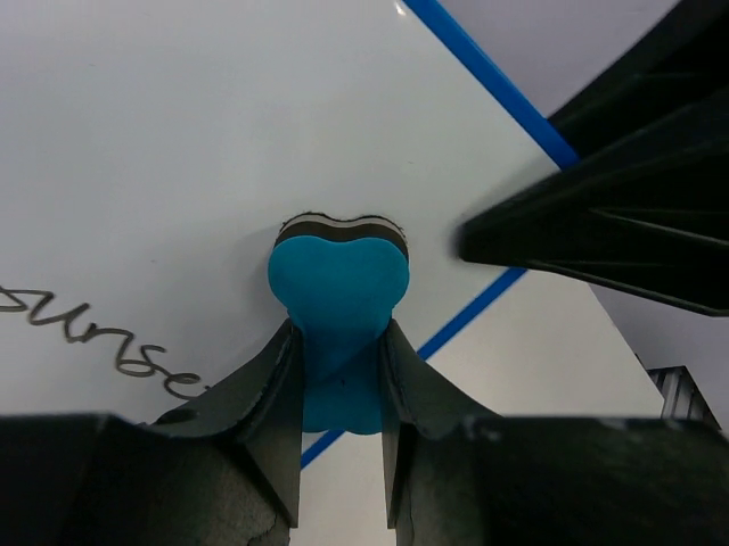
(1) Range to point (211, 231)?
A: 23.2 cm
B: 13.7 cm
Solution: B
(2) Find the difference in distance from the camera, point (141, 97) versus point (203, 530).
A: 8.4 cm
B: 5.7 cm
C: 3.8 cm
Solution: B
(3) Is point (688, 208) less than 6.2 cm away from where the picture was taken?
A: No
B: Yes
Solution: A
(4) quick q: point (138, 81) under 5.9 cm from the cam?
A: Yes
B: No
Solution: B
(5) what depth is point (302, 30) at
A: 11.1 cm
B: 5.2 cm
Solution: A
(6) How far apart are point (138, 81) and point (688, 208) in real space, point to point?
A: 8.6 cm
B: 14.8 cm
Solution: B
